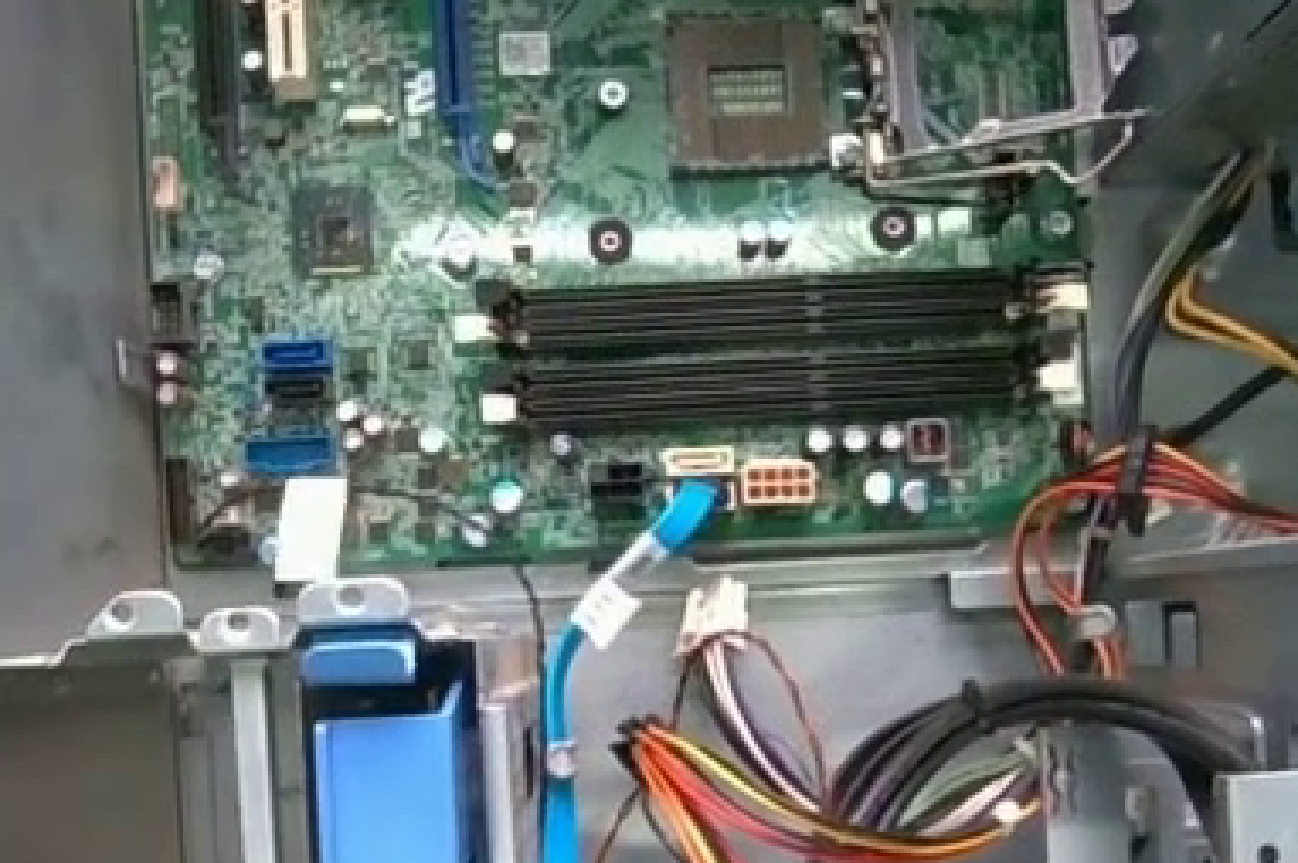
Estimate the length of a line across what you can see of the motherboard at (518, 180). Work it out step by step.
Actual size ≈ 23.8 cm
Edges: (151, 180), (1075, 180)
Size in the image = 1075 - 151 = 924 px
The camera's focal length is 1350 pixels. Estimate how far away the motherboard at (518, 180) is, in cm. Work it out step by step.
Depth = focal length · actual size / size in the image = 1350 · 23.8 / 924 = 34.8 cm
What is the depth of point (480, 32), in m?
0.349
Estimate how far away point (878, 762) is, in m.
0.322
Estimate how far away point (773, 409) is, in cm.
34.5
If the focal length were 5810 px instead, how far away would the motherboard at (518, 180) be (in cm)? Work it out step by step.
Depth = focal length · actual size / size in the image = 5810 · 23.8 / 924 = 149.7 cm
